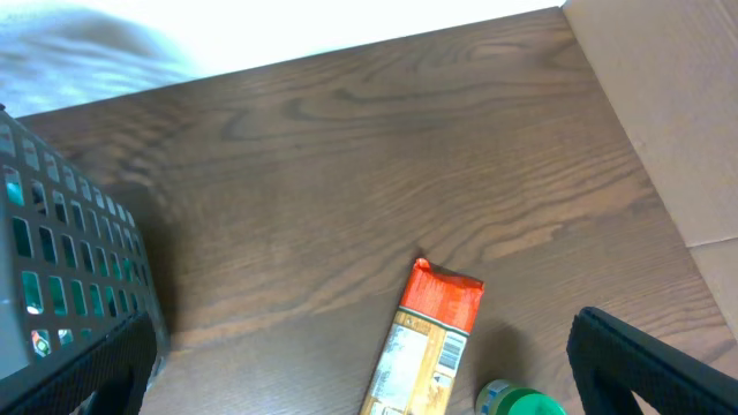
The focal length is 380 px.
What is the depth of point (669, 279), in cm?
48.2
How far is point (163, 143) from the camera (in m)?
0.493
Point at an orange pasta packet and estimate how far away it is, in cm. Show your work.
Location: (411, 386)
Edges: (389, 335), (459, 361)
Size in pixels = sqrt((459 - 389)**2 + (361 - 335)**2) = 75 px
Real size ~ 8.4 cm
Distance = focal length * real size / size in pixels = 380 * 8.4 / 75 = 42.6 cm
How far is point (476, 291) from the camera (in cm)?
44.2
